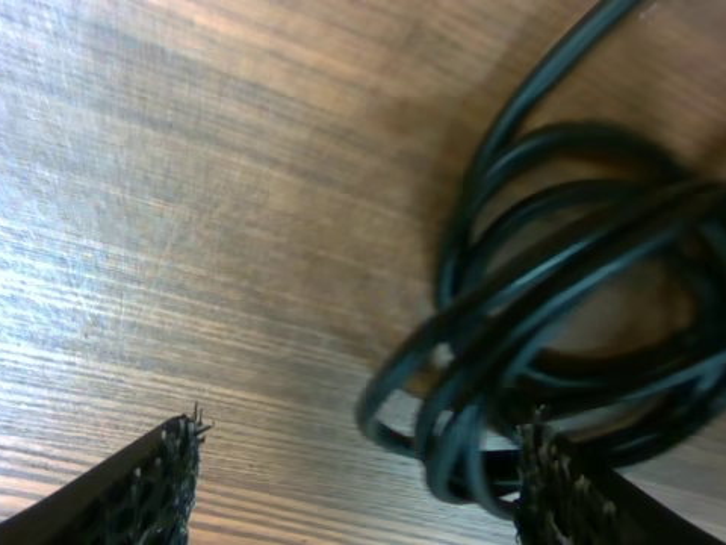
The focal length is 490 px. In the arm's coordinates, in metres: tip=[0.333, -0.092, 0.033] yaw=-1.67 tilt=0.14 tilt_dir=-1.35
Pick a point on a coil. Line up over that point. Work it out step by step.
Coil: pixel (564, 303)
Spot straight below the gripper: (342, 327)
Error right in the picture: about 0.049 m
Error up in the picture: about 0.019 m
Picture right, in the arm's axes = (cos(yaw), sin(yaw)) = (cos(-1.67), sin(-1.67)) = (-0.099, -0.995)
Picture up, in the arm's axes = (-sin(yaw), cos(yaw)) = (0.995, -0.099)
Move = error right * picture right + error up * picture up = 0.049 * (-0.099, -0.995) + 0.019 * (0.995, -0.099) = (0.014, -0.051) m
New position = tip + move = (0.333, -0.092) + (0.014, -0.051) = (0.347, -0.143) m
Length of the move = sqrt(0.014^2 + (-0.051)^2) = 0.053 m
Lined up before moving (within 0.02 m)? 0.053 >= 0.02, so no
